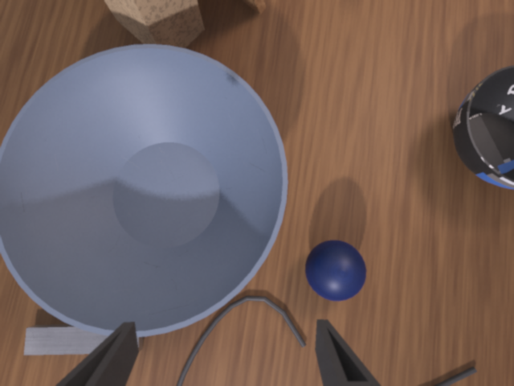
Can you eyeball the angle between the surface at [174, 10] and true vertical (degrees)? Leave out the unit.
0

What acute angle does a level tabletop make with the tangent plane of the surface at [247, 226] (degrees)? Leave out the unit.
49

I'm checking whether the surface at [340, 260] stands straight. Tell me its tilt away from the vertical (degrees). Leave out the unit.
69

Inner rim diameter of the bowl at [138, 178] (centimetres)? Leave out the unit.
19.0

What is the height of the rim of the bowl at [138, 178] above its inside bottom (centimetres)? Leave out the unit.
5.9

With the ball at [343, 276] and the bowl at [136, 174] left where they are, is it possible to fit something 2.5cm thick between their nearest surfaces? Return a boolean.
true

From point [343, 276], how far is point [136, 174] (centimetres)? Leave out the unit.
18.7

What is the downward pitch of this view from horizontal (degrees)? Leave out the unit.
80

